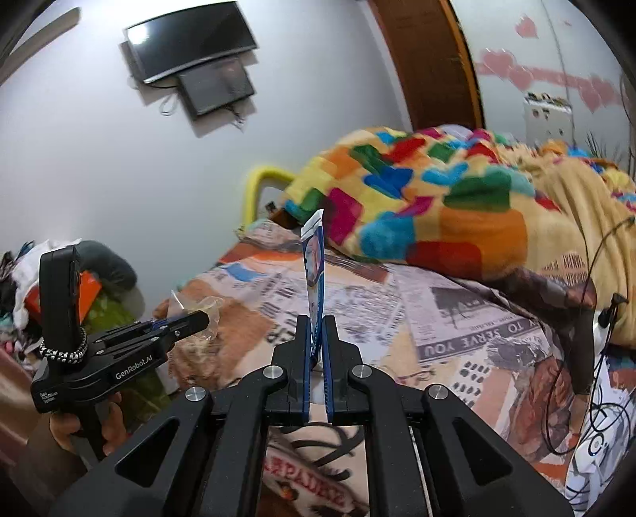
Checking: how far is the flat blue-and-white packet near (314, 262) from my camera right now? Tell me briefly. Estimated at 12.1 centimetres.
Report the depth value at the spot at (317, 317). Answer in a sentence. The camera is 11.0 centimetres from the spot at (317, 317).
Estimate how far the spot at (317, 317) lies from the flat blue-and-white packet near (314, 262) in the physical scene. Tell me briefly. Somewhere around 2.7 centimetres.
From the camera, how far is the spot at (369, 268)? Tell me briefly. Around 48.2 centimetres.
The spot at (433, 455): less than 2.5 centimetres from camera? no
